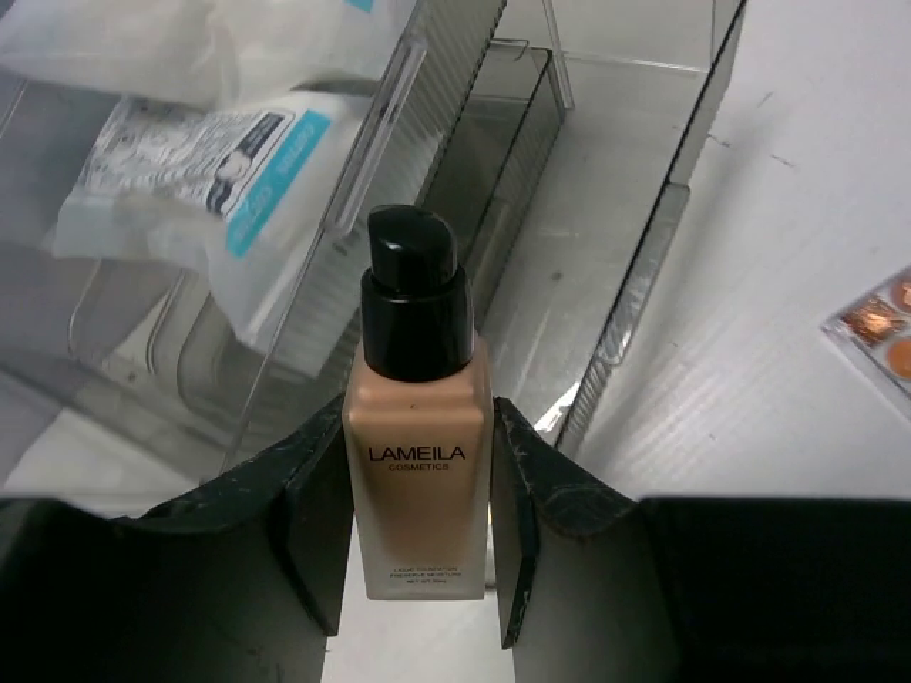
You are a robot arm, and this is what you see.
A gripper closing on the tan foundation bottle needs an opening of about three centimetres.
Given the tan foundation bottle and the eyeshadow palette, the farther one from the lens is the eyeshadow palette.
